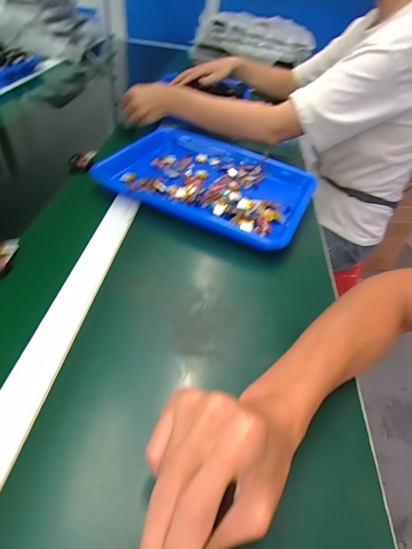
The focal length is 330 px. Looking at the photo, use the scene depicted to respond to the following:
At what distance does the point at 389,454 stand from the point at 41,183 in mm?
2179

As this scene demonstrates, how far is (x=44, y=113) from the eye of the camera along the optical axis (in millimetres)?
1549

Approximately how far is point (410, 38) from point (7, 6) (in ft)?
3.454

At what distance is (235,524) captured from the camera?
19.1cm

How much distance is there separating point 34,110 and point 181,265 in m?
1.517

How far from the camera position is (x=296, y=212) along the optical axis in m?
0.537

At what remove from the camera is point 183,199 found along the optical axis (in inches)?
20.73

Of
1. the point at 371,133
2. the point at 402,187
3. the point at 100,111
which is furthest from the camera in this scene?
the point at 100,111

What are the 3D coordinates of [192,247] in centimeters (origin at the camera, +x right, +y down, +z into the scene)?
(-2.0, -4.1, 49.2)

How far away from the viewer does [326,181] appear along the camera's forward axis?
33.33 inches

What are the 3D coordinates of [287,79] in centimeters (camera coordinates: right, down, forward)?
(23.4, -56.2, 94.7)

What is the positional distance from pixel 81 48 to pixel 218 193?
1007 millimetres

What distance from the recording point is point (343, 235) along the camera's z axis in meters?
0.827

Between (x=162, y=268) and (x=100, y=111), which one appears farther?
(x=100, y=111)

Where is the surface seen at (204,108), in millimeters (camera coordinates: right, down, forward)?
(-3, -346, 686)

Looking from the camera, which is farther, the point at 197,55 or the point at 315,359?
the point at 197,55

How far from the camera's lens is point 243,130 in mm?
706

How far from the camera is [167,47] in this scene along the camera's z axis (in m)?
1.414

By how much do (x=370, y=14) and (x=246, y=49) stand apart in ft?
1.313

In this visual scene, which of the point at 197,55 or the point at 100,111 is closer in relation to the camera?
the point at 197,55

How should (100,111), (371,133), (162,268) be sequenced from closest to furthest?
(162,268) → (371,133) → (100,111)

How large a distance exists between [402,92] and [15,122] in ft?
6.634

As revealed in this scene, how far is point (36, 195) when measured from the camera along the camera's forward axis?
2.036 metres
